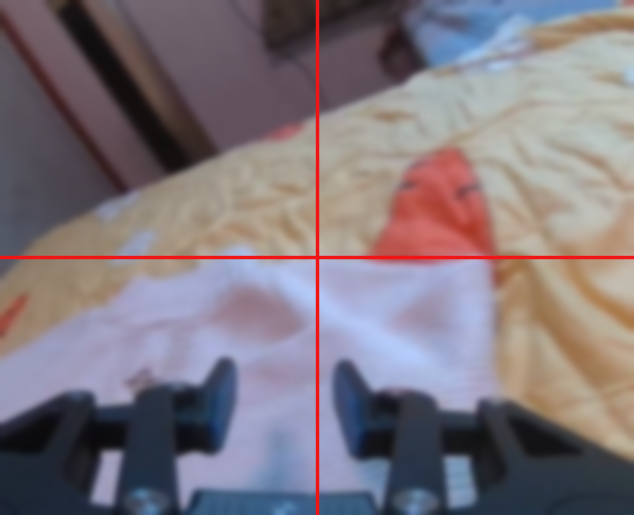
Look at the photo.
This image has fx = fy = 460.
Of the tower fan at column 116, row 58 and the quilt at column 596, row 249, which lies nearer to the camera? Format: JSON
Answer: {"estimate": "quilt"}
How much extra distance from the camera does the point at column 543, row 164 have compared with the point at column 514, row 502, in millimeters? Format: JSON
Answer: {"estimate_mm": 246}
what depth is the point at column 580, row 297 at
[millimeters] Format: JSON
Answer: {"estimate_mm": 198}
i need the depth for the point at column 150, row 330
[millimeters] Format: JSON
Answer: {"estimate_mm": 352}
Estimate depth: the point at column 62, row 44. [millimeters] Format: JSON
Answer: {"estimate_mm": 1247}
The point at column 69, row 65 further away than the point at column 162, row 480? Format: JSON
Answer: {"estimate": true}
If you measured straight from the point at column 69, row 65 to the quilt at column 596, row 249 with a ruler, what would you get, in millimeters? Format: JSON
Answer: {"estimate_mm": 1602}
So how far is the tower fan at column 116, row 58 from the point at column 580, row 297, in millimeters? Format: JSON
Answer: {"estimate_mm": 929}
